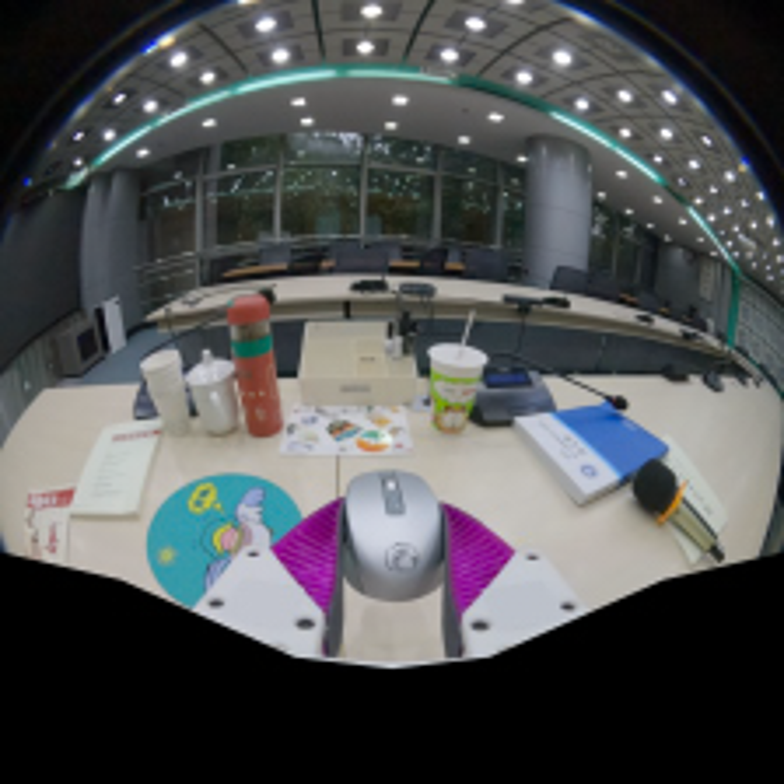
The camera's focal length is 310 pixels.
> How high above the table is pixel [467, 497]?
Around 0.0 cm
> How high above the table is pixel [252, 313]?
Around 20.5 cm
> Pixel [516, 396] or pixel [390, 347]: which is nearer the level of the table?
Pixel [516, 396]
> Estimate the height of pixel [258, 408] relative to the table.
Around 5.7 cm
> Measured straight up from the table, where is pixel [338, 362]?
Around 6.4 cm
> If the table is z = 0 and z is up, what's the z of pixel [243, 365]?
Around 12.9 cm
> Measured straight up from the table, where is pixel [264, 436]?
Around 0.0 cm
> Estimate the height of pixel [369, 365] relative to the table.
Around 6.1 cm
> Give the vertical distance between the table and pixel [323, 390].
Around 3.3 cm
